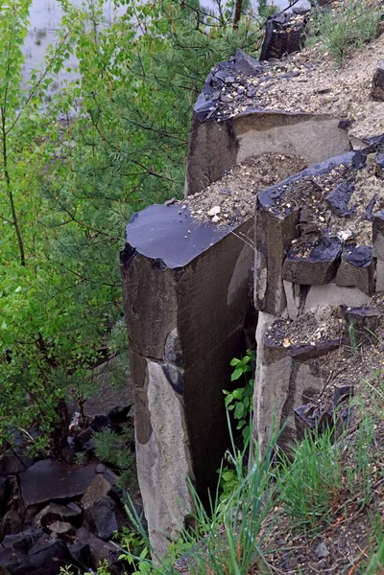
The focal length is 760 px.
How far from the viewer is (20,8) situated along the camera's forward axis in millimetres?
6246

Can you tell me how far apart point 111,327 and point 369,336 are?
351 centimetres

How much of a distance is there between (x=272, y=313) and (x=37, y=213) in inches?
155

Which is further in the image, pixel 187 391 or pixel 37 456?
pixel 37 456

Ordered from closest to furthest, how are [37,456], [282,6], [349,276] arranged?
[349,276]
[37,456]
[282,6]

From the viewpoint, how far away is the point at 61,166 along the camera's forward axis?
709 cm

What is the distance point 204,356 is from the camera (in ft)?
14.3

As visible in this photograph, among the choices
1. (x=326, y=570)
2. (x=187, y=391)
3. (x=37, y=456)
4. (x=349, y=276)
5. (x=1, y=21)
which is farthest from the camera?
(x=37, y=456)

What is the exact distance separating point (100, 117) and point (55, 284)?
1537 millimetres

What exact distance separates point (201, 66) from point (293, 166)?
223cm

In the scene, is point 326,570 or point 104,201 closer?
point 326,570

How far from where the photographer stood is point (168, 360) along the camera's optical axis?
13.9 ft

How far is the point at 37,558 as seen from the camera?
5.62m

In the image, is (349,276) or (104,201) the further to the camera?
(104,201)

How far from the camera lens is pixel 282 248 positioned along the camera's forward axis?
365cm

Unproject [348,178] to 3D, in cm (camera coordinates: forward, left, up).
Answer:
(376, -78, 54)

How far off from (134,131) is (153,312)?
273cm

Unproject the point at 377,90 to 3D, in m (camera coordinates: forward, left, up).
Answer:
(4.40, -1.08, 1.14)

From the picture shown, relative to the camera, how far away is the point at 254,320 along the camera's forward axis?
4.70m

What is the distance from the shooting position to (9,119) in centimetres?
659

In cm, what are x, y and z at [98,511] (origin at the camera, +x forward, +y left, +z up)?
(612, 75, -181)

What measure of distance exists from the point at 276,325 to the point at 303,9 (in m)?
3.58

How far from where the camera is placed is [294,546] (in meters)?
2.22
